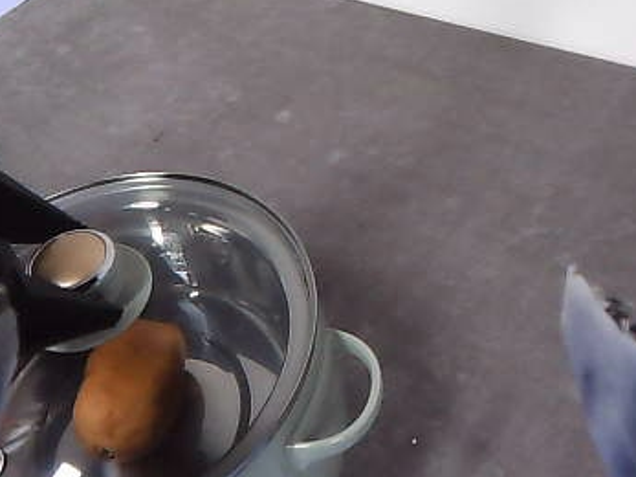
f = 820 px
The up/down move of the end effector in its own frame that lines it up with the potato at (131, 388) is 0.22 m down.
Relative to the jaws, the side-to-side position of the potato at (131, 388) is 0.09 m left.
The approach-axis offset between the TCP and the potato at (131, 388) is 0.27 m.
